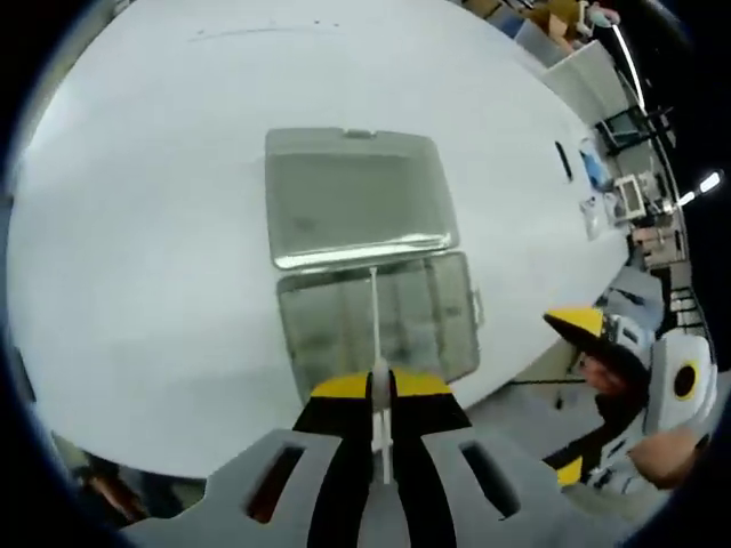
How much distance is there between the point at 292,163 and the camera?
179 millimetres

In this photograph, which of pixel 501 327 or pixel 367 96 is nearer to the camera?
pixel 367 96

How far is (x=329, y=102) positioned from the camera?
228 millimetres

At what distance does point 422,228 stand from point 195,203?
0.21 meters

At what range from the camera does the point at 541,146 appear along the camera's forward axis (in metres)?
0.42

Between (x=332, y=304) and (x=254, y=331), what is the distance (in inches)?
2.90

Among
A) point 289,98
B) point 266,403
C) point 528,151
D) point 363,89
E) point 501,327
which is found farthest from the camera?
point 528,151

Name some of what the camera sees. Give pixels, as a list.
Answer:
- white tabletop (149, 228)
- clear open fixture (377, 314)

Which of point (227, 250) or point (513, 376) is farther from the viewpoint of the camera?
point (513, 376)

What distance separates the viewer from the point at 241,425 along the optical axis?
0.16m

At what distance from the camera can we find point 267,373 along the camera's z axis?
18.0 cm

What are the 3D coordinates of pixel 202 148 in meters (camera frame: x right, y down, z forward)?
(-0.169, -0.115, 0.172)

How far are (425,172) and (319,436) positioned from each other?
0.23 meters

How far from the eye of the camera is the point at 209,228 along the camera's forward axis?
173mm

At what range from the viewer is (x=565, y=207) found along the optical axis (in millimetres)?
421

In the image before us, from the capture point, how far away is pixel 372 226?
20.9 cm

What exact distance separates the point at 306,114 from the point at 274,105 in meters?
0.04

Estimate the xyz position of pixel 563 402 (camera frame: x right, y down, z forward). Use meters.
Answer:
(2.087, 1.507, 1.755)
